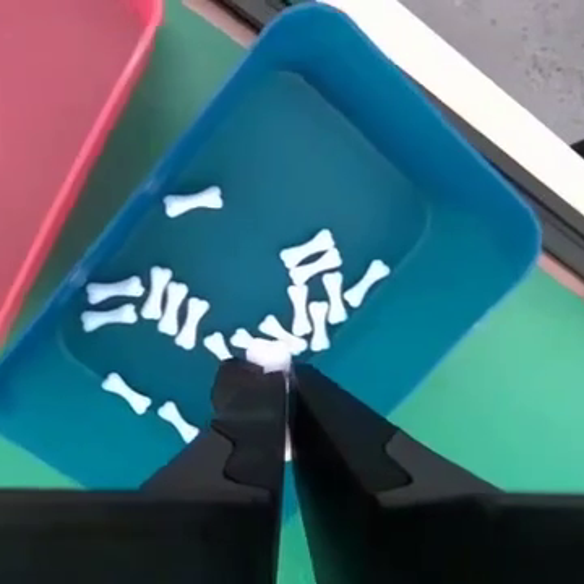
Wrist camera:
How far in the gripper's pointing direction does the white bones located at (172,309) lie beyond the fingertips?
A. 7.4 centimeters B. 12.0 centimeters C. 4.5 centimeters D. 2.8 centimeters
B. 12.0 centimeters
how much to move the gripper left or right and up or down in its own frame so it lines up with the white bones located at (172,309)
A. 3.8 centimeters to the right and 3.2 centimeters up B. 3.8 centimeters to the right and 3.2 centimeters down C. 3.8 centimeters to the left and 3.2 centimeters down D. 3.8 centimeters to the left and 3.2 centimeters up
C. 3.8 centimeters to the left and 3.2 centimeters down
